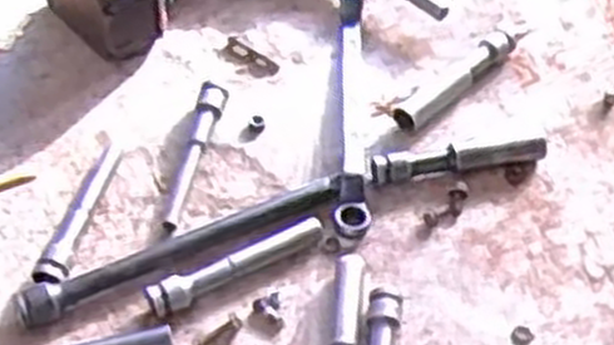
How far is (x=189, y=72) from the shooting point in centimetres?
79.9

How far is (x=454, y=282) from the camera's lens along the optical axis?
2.212 feet

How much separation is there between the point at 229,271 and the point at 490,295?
0.175 metres

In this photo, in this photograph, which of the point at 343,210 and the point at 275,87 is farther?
the point at 275,87

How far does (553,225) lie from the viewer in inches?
27.90

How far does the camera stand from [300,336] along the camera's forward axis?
64.4 cm

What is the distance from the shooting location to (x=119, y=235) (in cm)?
69.2

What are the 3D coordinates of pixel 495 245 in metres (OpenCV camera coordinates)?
(0.131, 0.051, 0.694)

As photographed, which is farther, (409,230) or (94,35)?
(94,35)

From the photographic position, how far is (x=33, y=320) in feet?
2.067

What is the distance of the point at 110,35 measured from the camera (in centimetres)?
77.7

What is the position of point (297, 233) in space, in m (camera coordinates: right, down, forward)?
(-0.006, 0.042, 0.683)

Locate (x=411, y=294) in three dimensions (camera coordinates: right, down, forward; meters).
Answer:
(0.070, 0.082, 0.668)

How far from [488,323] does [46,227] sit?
311 millimetres

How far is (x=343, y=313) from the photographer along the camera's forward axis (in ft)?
2.103

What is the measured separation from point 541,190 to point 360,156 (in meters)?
0.135

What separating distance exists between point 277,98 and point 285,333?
0.211m

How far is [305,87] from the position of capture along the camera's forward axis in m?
0.788

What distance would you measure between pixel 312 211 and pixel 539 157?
0.574 feet

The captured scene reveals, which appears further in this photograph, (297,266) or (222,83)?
(222,83)

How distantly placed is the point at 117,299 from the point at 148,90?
7.62 inches
